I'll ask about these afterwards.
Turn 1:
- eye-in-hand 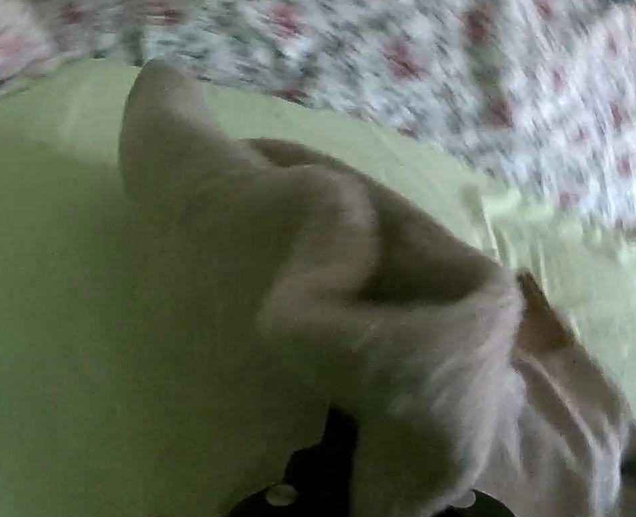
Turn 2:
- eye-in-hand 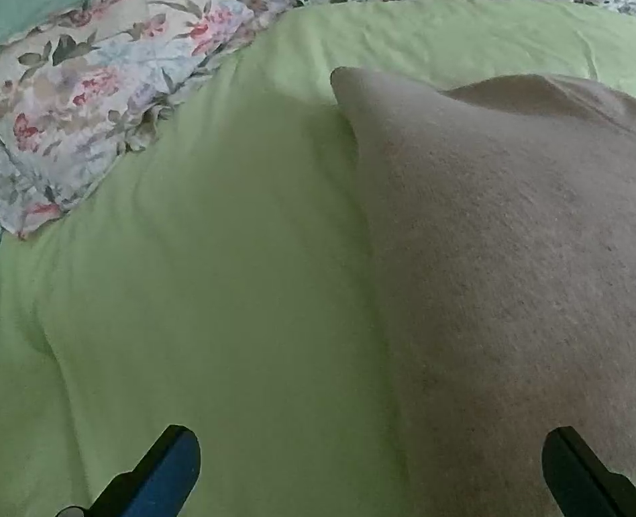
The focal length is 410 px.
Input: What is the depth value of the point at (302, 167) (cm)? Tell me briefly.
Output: Roughly 32.0 centimetres from the viewpoint.
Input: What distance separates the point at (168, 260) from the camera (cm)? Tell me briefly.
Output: 29.7 centimetres, roughly.
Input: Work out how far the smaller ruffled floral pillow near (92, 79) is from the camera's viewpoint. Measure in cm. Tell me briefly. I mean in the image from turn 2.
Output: 36.6 centimetres from the camera.
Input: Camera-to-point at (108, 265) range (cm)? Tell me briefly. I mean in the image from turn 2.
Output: Estimated at 31.0 centimetres.
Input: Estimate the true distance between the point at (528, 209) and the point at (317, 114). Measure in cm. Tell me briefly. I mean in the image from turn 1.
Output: The distance is about 31.6 centimetres.
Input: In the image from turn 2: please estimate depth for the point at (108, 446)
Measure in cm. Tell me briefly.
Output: Depth: 20.8 centimetres.
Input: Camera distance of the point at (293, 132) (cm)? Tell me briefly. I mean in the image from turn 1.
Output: 43.2 centimetres, roughly.
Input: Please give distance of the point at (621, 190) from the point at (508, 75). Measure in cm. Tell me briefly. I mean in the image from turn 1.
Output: Approximately 34.0 centimetres.
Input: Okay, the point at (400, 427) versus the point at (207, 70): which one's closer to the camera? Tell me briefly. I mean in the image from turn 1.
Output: The point at (400, 427) is closest.
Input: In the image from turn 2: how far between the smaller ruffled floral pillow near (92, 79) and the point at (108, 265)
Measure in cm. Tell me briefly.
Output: Roughly 21.7 centimetres in a straight line.
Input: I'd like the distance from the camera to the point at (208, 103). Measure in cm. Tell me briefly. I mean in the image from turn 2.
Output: Estimated at 41.9 centimetres.
